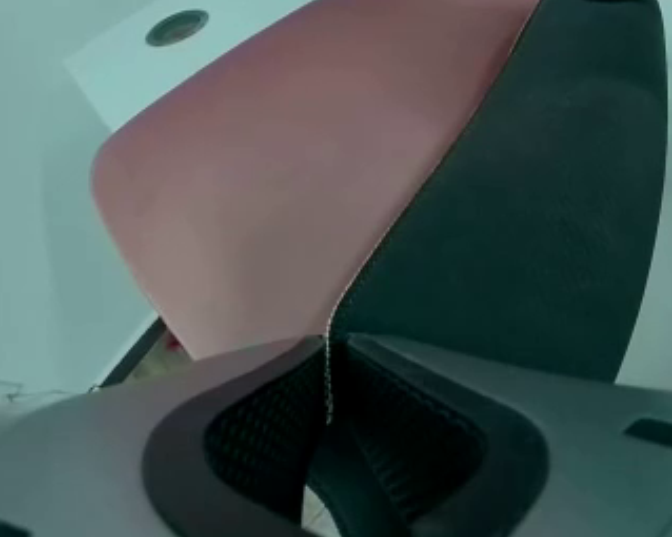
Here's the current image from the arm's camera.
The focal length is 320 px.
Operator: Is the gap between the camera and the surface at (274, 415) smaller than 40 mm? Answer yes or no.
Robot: no
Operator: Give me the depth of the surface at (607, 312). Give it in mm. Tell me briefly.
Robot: Maybe 124 mm.
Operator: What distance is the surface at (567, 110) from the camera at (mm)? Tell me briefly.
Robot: 139 mm from the camera.
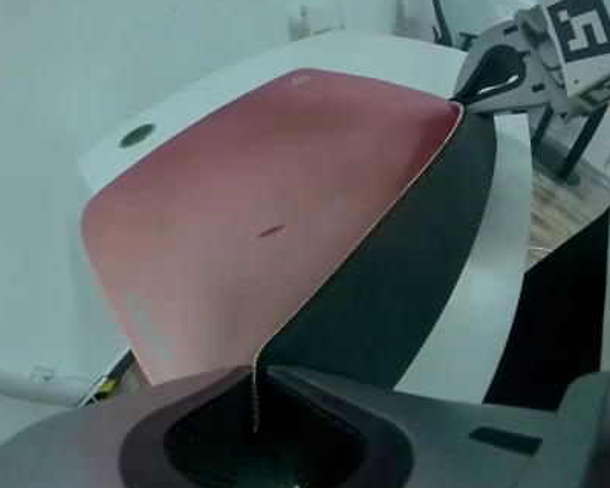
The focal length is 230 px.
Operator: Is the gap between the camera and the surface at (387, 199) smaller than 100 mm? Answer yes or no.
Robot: no
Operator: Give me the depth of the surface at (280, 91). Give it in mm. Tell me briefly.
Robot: Maybe 311 mm.
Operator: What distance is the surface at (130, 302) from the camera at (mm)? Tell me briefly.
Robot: 132 mm from the camera.
